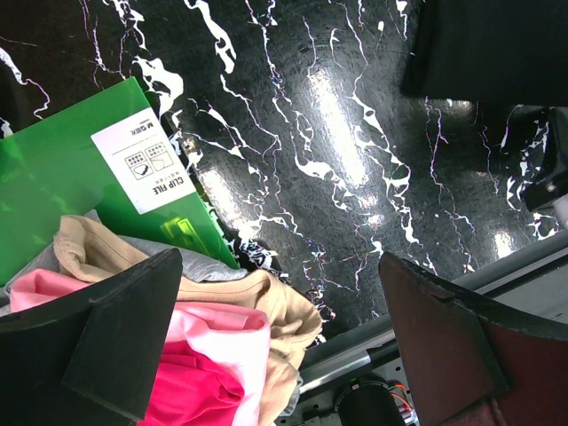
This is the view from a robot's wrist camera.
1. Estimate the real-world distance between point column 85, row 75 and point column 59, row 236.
approximately 119 millimeters
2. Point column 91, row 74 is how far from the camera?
approximately 253 millimeters
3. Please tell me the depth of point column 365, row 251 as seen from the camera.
approximately 334 millimeters
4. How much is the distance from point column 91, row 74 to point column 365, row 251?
approximately 273 millimeters
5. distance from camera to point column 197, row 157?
approximately 283 millimeters
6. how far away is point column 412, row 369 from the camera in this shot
approximately 114 millimeters
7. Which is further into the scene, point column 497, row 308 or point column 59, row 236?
point column 59, row 236
